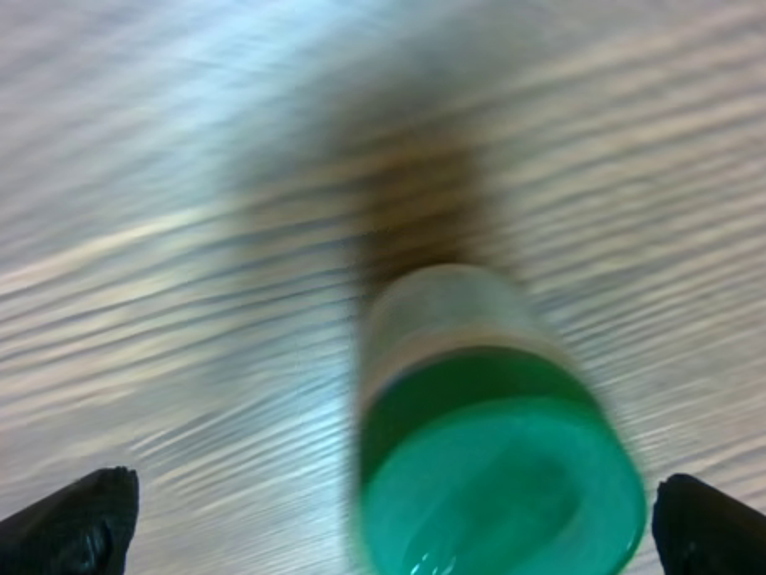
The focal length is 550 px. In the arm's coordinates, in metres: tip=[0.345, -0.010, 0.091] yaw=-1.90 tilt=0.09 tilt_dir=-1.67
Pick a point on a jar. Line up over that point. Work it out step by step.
Jar: pixel (495, 470)
Going straight down, the gripper lands at: (392, 462)
Error right in the image: about 0.019 m
Error up in the image: about -0.001 m
Image right, in the arm's axes = (cos(yaw), sin(yaw)) = (cos(-1.90), sin(-1.90)) = (-0.323, -0.946)
Image up, in the arm's axes = (-sin(yaw), cos(yaw)) = (0.946, -0.323)
Move = error right * image right + error up * image up = 0.019 * (-0.323, -0.946) + (-0.001) * (0.946, -0.323) = (-0.007, -0.018) m
Goal = tip + move = (0.345, -0.010) + (-0.007, -0.018) = (0.338, -0.028) m
Distance to move = sqrt((-0.007)^2 + (-0.018)^2) = 0.019 m
Already lined up (within 0.02 m)? 0.019 < 0.02, so yes
